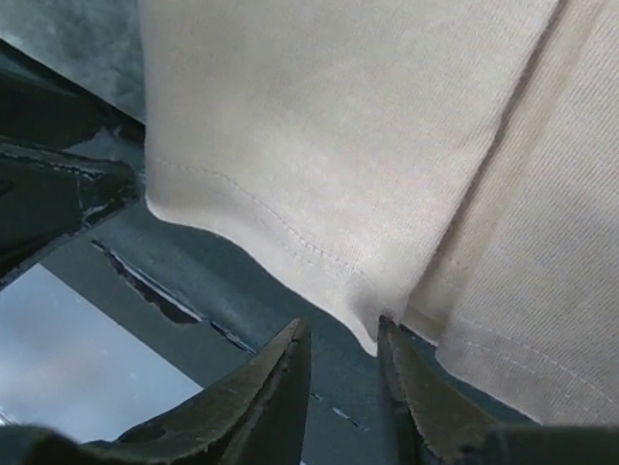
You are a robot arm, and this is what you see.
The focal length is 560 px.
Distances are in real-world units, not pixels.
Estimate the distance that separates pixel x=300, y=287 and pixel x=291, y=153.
4.2 cm.

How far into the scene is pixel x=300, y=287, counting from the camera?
17.0 cm.

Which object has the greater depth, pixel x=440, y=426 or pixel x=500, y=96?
Pixel x=500, y=96.

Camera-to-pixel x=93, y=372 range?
35.3 cm.

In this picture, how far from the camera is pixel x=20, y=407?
53.6 cm.

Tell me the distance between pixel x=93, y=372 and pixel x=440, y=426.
32.1 cm.

